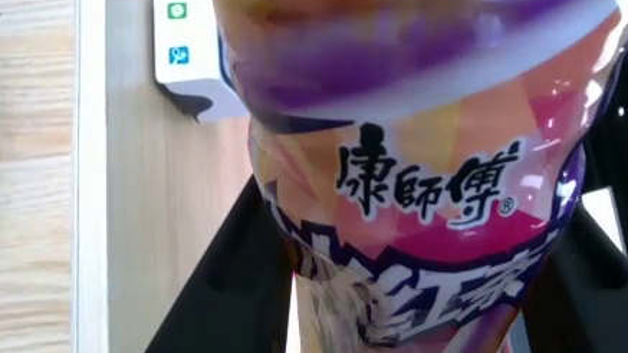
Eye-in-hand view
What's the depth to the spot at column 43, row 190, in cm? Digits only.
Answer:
30
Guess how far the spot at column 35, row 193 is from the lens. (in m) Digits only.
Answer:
0.29
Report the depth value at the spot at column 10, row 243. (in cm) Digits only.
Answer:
29
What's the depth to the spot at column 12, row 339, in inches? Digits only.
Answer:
11
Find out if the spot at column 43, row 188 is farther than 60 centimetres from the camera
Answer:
No
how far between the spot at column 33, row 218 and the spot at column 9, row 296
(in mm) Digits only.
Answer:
43
